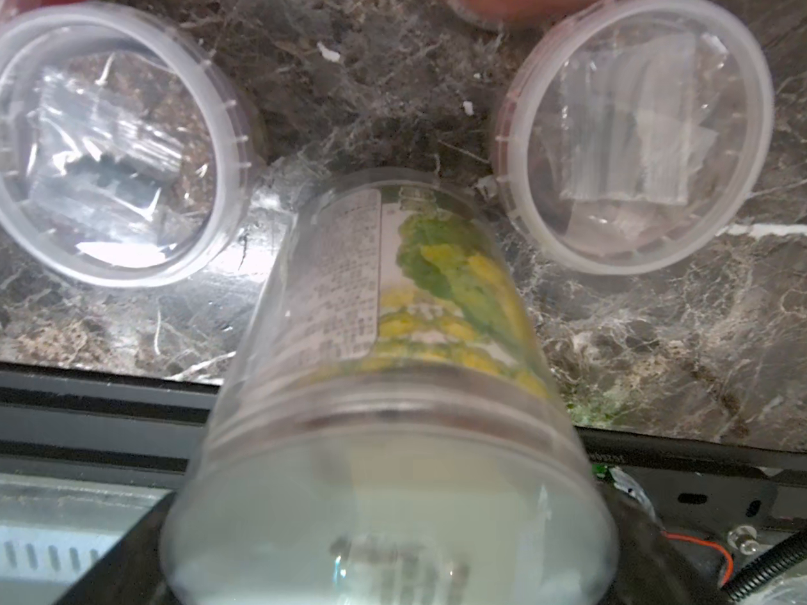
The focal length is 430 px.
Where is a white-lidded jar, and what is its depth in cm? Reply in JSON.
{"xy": [112, 137], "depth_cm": 11.3}
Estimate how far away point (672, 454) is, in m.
0.222
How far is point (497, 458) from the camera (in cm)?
6.6
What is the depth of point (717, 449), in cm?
22.3
